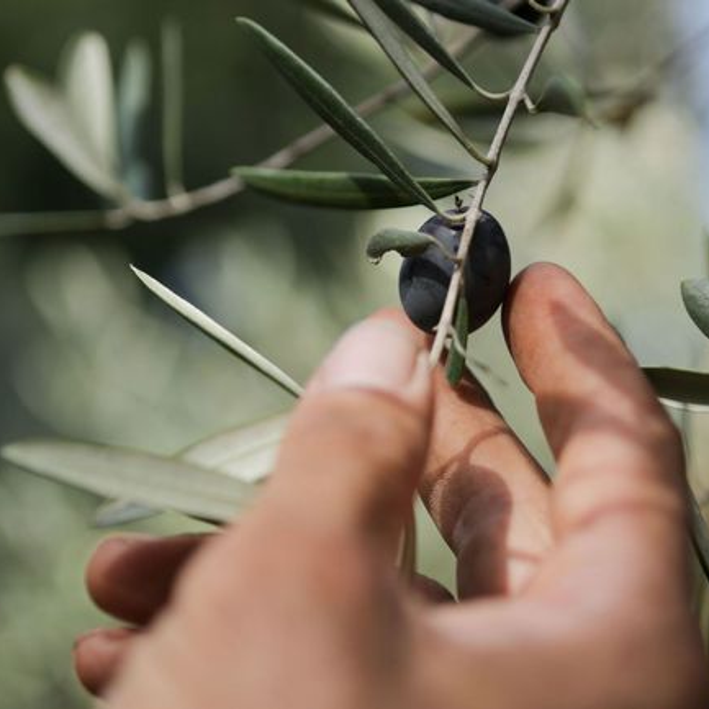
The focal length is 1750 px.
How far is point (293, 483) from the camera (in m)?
0.209
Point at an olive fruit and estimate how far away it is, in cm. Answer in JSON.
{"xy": [441, 267], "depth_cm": 28.3}
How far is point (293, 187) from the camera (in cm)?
29.2
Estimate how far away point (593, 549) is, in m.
0.224
